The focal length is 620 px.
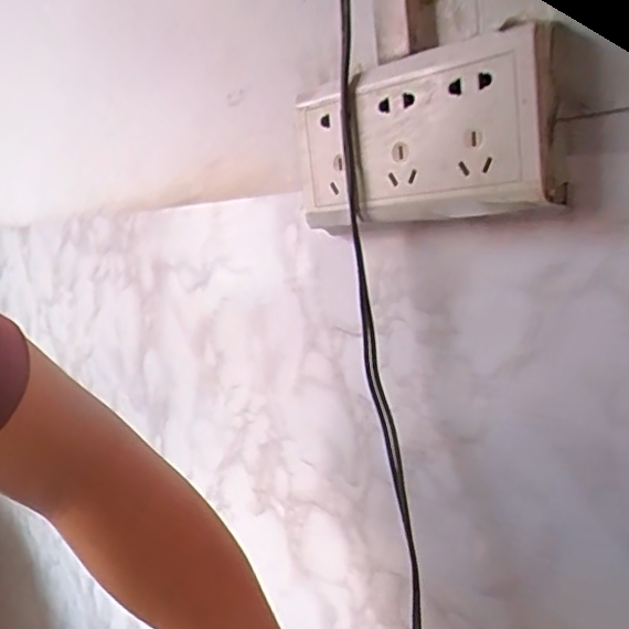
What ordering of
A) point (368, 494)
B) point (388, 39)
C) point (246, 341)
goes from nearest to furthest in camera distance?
point (388, 39) < point (368, 494) < point (246, 341)

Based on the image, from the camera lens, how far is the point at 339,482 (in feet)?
1.581

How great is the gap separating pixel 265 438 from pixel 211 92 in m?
0.298

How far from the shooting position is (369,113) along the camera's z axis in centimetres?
37.6

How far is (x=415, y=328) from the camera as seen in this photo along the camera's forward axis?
0.405m

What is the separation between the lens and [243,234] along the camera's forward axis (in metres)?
0.513

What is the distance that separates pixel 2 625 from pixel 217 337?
3.900 ft

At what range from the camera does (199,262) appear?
568mm

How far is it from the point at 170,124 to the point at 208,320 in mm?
185

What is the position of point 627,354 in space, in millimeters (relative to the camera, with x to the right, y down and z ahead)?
(157, 20, 311)

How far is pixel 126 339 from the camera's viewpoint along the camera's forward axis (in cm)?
67.9

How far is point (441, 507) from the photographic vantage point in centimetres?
42.0

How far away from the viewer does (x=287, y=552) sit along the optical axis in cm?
54.6

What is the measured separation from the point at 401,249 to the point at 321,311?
9.2 cm

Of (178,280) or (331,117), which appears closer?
(331,117)

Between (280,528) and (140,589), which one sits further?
(280,528)

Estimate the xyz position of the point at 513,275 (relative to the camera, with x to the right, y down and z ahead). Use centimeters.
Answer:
(11.2, -2.2, 34.8)

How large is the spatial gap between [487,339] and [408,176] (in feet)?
0.349

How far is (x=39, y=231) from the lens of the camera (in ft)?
2.604

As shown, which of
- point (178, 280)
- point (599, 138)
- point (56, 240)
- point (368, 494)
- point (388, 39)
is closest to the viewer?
point (599, 138)

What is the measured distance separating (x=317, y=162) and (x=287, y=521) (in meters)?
0.310

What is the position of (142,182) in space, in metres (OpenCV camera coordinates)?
(-0.170, -0.131, 0.614)
